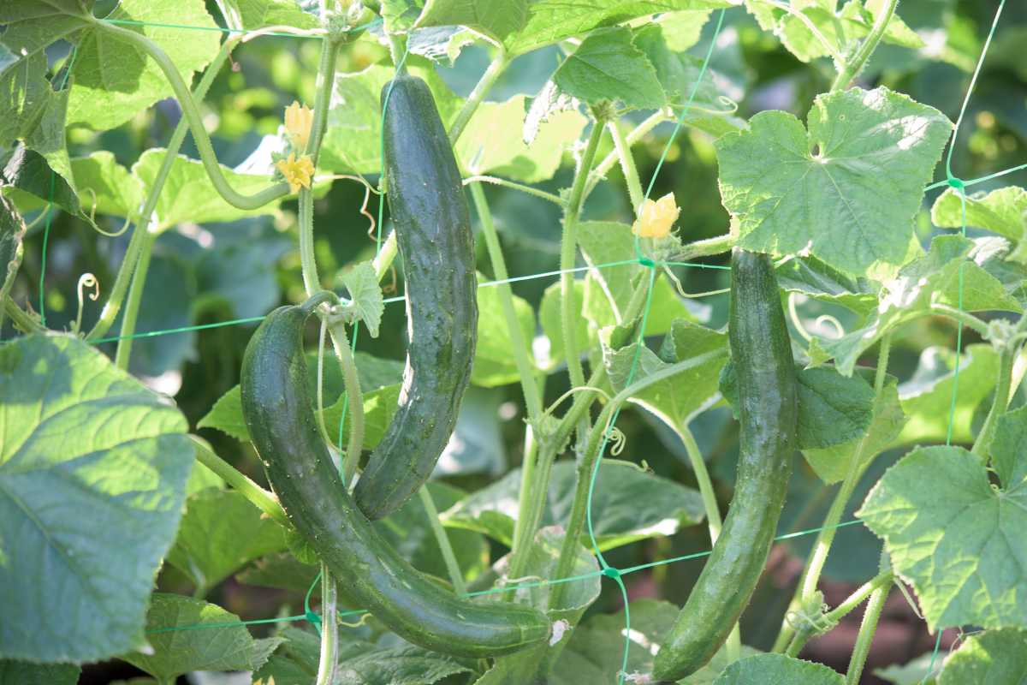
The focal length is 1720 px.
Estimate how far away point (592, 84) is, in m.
0.839
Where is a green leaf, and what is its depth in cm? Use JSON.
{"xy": [604, 504], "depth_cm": 109.7}
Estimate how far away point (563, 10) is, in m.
0.838
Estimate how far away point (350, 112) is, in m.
0.995
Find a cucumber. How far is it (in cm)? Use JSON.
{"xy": [427, 296], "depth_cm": 81.1}
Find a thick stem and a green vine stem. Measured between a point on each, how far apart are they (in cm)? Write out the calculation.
Thick stem: at (837, 508), depth ≈ 89.1 cm
Green vine stem: at (572, 256), depth ≈ 92.2 cm
Offset in the image plane ≈ 19.0 cm
Depth offset = 92.2 - 89.1 = 3.1 cm
Straight-line distance = √(offset in the image plane² + depth offset²) = √(19.0² + 3.1²) = 19.3 cm
